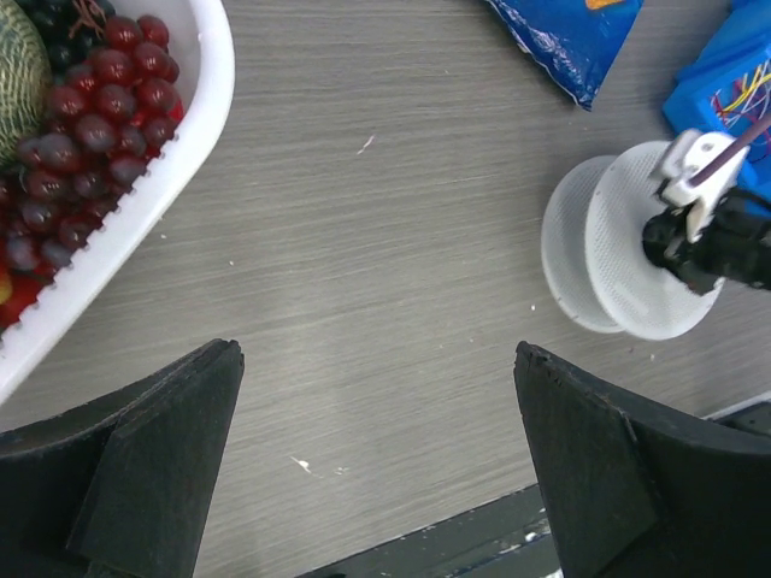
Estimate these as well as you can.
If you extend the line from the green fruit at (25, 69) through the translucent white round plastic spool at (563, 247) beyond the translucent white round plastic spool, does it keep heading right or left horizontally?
Right
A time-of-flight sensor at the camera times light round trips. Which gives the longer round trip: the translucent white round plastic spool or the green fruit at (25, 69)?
The translucent white round plastic spool
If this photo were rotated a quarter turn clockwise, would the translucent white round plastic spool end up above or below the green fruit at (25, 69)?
Below
